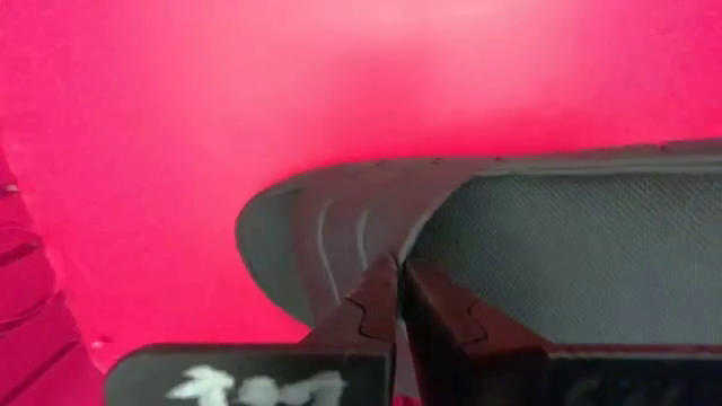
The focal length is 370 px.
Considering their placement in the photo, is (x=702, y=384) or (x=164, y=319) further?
(x=164, y=319)

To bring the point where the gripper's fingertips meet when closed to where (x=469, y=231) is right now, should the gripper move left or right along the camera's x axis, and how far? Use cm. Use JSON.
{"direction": "right", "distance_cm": 2.9}

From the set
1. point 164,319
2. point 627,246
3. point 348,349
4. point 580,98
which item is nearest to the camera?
point 348,349

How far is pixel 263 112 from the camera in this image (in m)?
0.18

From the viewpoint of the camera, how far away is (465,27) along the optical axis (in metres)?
0.17

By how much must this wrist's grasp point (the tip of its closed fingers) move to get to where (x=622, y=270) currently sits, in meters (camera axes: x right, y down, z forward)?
(0.076, 0.003, 0.012)

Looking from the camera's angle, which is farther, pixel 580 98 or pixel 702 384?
pixel 580 98

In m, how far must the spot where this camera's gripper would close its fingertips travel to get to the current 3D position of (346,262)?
0.03

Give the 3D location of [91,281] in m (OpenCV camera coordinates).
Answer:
(-0.153, 0.043, 0.206)

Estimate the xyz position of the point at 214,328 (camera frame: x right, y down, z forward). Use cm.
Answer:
(-8.9, 7.5, 22.0)

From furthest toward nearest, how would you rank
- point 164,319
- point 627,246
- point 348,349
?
point 164,319, point 627,246, point 348,349

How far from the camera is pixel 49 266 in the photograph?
0.20 m

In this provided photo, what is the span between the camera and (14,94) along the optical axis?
0.17 m

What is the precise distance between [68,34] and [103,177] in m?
0.07

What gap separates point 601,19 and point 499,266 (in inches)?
4.91

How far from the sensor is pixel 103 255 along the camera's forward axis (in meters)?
0.20

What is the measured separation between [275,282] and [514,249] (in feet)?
0.42

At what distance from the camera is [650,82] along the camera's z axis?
17.2cm

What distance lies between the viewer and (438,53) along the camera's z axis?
0.557 feet

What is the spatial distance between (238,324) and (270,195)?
0.293 feet

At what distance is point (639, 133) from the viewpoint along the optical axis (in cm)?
17.9

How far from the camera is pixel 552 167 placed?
0.382 feet

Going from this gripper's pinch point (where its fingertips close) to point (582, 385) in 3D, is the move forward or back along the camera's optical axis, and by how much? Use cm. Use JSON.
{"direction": "back", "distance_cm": 7.3}

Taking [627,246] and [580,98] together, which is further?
[580,98]

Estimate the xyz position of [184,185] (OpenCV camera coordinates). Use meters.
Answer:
(-0.092, -0.010, 0.188)

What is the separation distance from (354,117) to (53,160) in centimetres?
15.4
